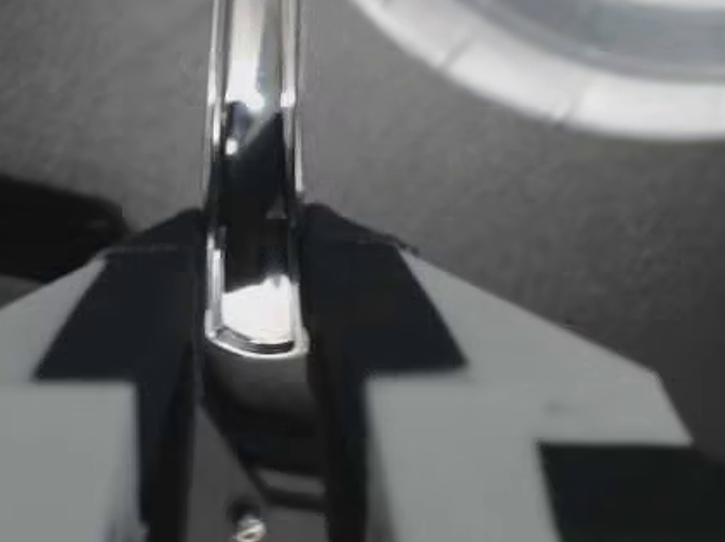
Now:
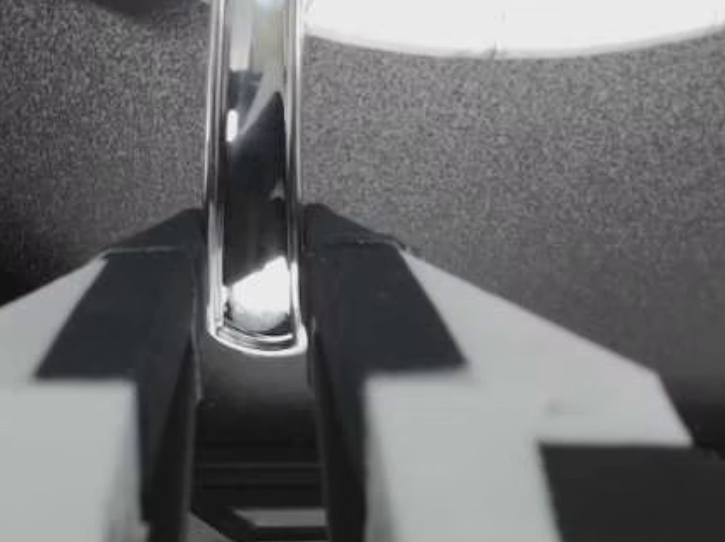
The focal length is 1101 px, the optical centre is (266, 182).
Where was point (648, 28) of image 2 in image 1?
[673, 122]
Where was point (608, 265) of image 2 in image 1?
[588, 306]
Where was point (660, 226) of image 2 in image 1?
[631, 280]
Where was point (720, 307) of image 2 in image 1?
[653, 356]
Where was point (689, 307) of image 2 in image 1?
[632, 352]
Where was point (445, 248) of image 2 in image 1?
[480, 268]
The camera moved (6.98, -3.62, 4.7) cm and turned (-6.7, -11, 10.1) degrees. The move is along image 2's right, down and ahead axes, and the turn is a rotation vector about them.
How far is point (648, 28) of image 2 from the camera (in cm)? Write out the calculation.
Match in image 1: (673, 122)
Lens distortion: small
Corrected for the turn = (673, 122) rotated by (6.7, 11, -10.1) degrees = (913, -120)
Shift in x = 913 - 648 = 265 px
Pixels from centre = 913 - 266 = 647 px
Depth = (focal length * move right - pixels from centre * move ahead) / shift = (1101 * 6.98 - 647 * 4.7) / 265 = (7684.98 - 3040.9) / 265 = 4644.08 / 265 = 17.5 cm
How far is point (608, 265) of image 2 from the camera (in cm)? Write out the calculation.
Match in image 1: (588, 306)
Lens distortion: small
Corrected for the turn = (588, 306) rotated by (6.7, 11, -10.1) degrees = (839, 99)
Shift in x = 839 - 608 = 231 px
Pixels from centre = 839 - 266 = 573 px
Depth = (focal length * move right - pixels from centre * move ahead) / shift = (1101 * 6.98 - 573 * 4.7) / 231 = (7684.98 - 2693.1) / 231 = 4991.88 / 231 = 21.6 cm
